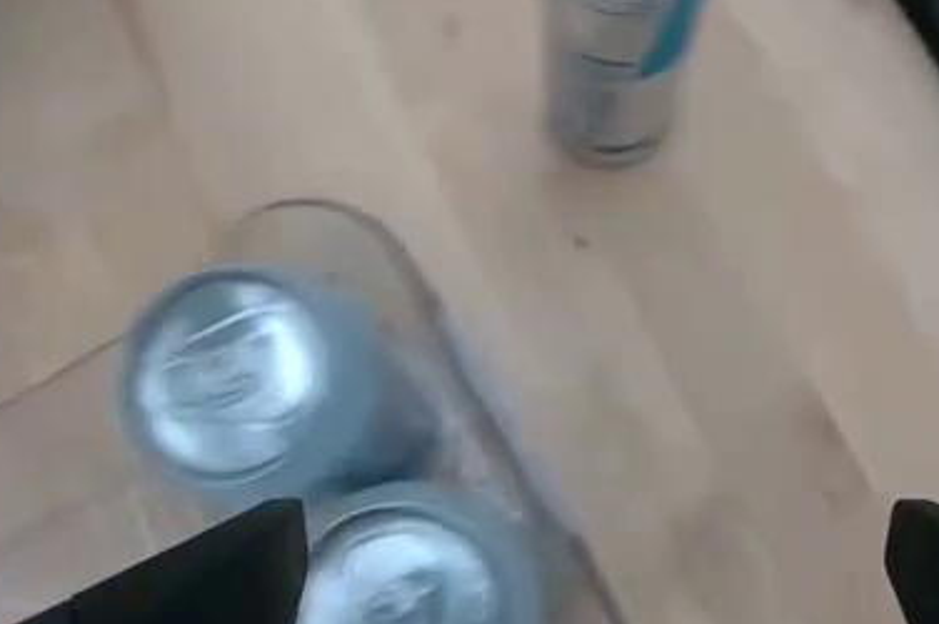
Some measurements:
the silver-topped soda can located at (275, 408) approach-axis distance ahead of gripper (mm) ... 78
